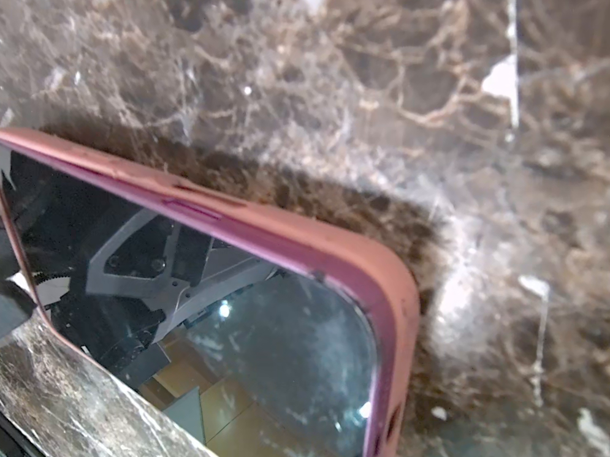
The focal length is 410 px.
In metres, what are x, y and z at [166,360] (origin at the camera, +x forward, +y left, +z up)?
(0.122, 0.039, -0.036)

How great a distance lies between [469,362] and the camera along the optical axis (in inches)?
3.04

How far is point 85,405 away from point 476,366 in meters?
0.208

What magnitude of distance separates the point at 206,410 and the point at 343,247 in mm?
68

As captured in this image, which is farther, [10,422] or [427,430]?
[10,422]

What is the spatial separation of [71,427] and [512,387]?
0.253 meters

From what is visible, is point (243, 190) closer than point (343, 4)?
No

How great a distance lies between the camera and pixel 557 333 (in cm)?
6.5

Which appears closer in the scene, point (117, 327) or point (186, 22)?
point (186, 22)

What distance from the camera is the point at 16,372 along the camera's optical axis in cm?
26.6

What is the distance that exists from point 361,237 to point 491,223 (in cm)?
2.6

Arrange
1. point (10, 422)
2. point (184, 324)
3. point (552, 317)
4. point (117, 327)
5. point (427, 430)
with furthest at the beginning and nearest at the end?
point (10, 422), point (117, 327), point (184, 324), point (427, 430), point (552, 317)

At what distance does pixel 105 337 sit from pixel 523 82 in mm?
140

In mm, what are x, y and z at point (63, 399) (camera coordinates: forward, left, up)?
(233, 129, -88)

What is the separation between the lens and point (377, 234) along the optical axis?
82 millimetres

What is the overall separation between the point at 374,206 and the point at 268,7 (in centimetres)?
4.0

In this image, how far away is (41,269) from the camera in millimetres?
154

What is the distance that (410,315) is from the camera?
0.245 feet

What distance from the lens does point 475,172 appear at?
6.7 centimetres

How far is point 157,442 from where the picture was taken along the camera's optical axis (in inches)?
7.07

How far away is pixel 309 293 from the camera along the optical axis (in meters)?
0.079

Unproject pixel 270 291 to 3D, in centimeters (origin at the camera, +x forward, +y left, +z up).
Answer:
(8.5, 0.7, -1.2)

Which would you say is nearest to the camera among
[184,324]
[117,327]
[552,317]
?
[552,317]
